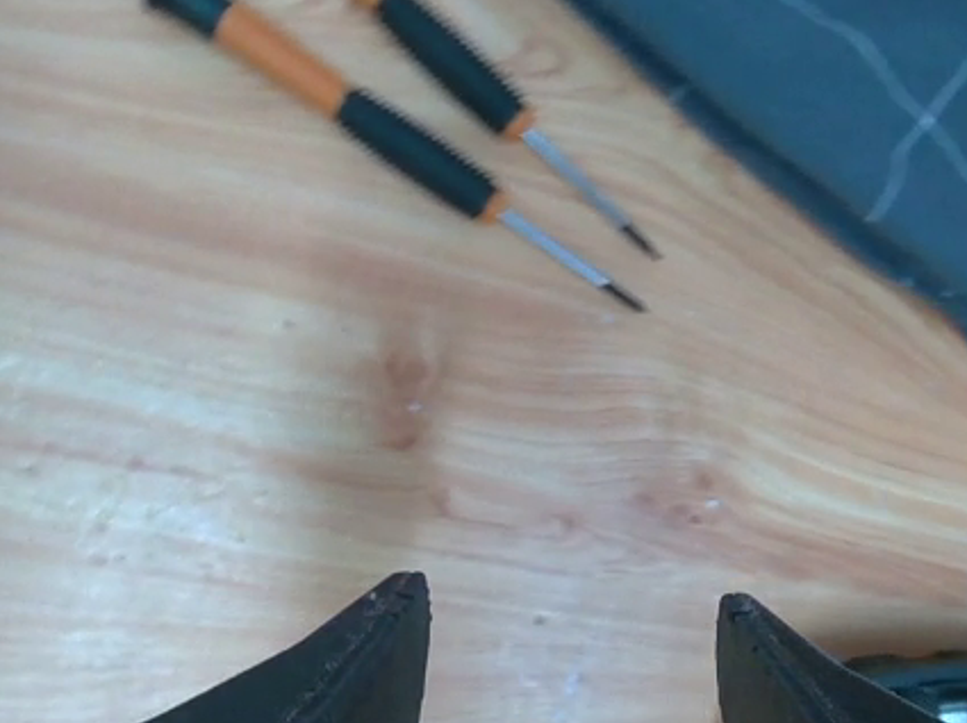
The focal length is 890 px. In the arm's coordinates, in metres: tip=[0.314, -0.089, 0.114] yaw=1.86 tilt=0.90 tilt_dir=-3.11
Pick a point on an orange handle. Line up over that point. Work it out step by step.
Orange handle: pixel (244, 30)
Going straight down, the gripper lands at: (465, 556)
Gap right in the image ≈ -0.058 m
Gap up in the image ≈ 0.127 m
Image right, in the arm's axes = (cos(yaw), sin(yaw)) = (cos(1.86), sin(1.86)) = (-0.285, 0.958)
Image up, in the arm's axes = (-sin(yaw), cos(yaw)) = (-0.958, -0.285)
Move = gap right × image right + gap up × image up = -0.058 × (-0.285, 0.958) + 0.127 × (-0.958, -0.285) = (-0.105, -0.092) m
New position = tip + move = (0.314, -0.089) + (-0.105, -0.092) = (0.209, -0.181) m
Distance to move = √((-0.105)² + (-0.092)²) = 0.140 m
Lined up to begin with (within 0.02 m)? 0.140 ≥ 0.02, so no
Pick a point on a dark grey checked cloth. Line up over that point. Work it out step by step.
Dark grey checked cloth: pixel (952, 98)
Going straight down, the gripper lands at: (465, 556)
Gap right in the image ≈ 0.129 m
Gap up in the image ≈ 0.131 m
Image right, in the arm's axes = (cos(yaw), sin(yaw)) = (cos(1.86), sin(1.86)) = (-0.285, 0.958)
Image up, in the arm's axes = (-sin(yaw), cos(yaw)) = (-0.958, -0.285)
Move = gap right × image right + gap up × image up = 0.129 × (-0.285, 0.958) + 0.131 × (-0.958, -0.285) = (-0.162, 0.086) m
New position = tip + move = (0.314, -0.089) + (-0.162, 0.086) = (0.152, -0.003) m
Distance to move = √((-0.162)² + 0.086²) = 0.183 m
Lined up to begin with (within 0.02 m)? 0.183 ≥ 0.02, so no
